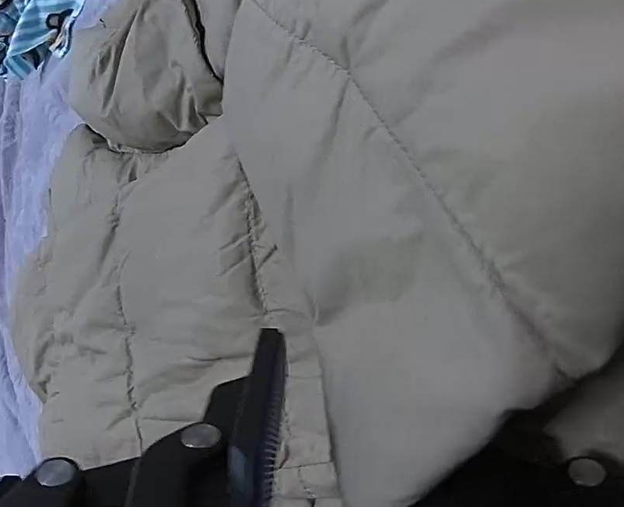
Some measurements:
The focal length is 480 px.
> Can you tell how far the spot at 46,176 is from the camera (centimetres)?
About 42.5 centimetres from the camera.
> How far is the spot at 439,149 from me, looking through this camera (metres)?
Depth: 0.072 metres.
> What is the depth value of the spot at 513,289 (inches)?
Looks like 2.5 inches.
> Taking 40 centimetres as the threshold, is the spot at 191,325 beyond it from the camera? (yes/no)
No
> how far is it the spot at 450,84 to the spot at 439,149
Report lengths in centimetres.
Roughly 1.1 centimetres.
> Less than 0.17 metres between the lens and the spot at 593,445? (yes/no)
Yes
